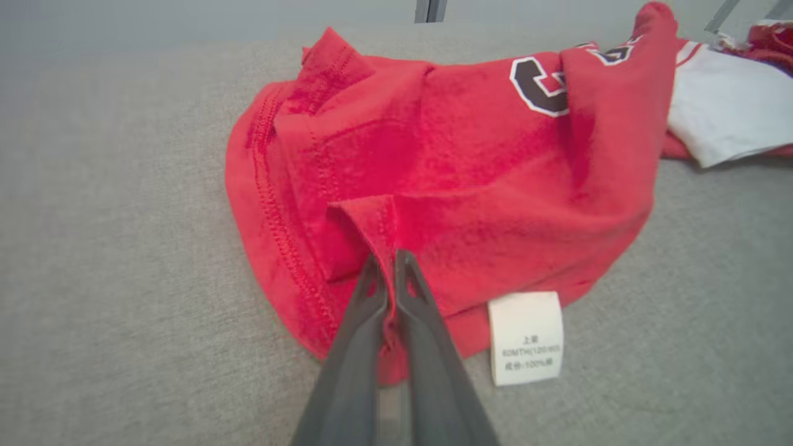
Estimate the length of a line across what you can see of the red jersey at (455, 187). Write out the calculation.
True size ~ 18.1 cm
Opposite edges: (231, 205), (656, 171)
Size in pixels = sqrt((656 - 231)**2 + (205 - 171)**2) = 426 px
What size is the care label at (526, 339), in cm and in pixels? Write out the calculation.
True size ~ 3.2 cm
Opposite edges: (524, 293), (529, 383)
Size in pixels = sqrt((529 - 524)**2 + (383 - 293)**2) = 90 px
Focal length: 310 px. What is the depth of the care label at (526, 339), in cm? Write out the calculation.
Depth = focal length * true size / size in pixels = 310 * 3.2 / 90 = 11.0 cm
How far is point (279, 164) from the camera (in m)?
0.134
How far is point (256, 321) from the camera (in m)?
0.111
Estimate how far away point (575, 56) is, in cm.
18.1
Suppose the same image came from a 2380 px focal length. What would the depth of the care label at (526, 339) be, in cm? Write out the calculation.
Depth = focal length * true size / size in pixels = 2380 * 3.2 / 90 = 84.6 cm
